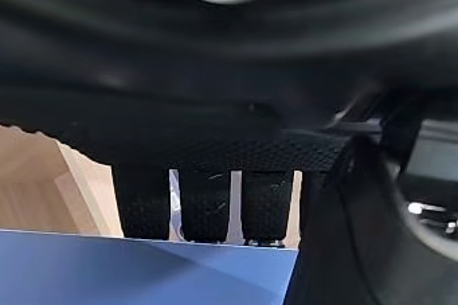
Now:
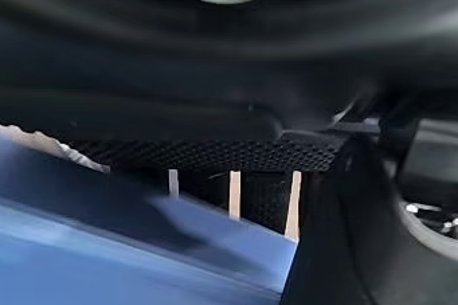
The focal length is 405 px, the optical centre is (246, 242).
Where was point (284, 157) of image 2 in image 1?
on the gripper
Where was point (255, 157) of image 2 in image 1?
on the gripper
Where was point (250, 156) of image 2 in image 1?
on the gripper
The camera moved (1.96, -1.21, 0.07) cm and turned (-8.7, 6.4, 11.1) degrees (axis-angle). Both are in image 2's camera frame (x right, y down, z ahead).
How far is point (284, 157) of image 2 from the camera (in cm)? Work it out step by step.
Same point in image 1: it moves with the camera, so can't triangulate
Depth: about 8.7 cm
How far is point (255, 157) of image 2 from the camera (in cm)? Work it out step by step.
Same point in image 1: it moves with the camera, so can't triangulate
Depth: about 8.7 cm
